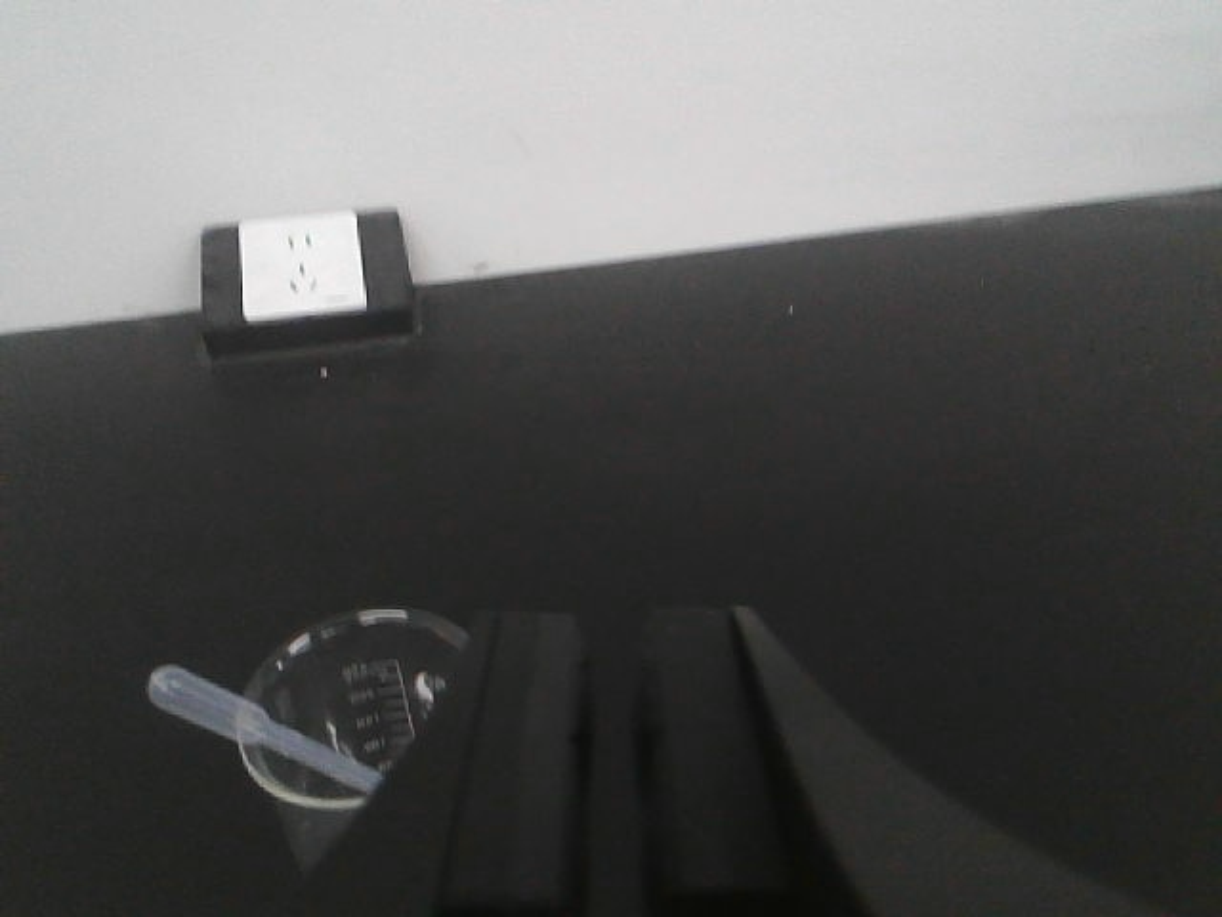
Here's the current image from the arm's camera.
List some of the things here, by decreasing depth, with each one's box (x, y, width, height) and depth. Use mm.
- black box: [200, 210, 220, 149]; 678 mm
- clear plastic beaker: [239, 609, 229, 262]; 330 mm

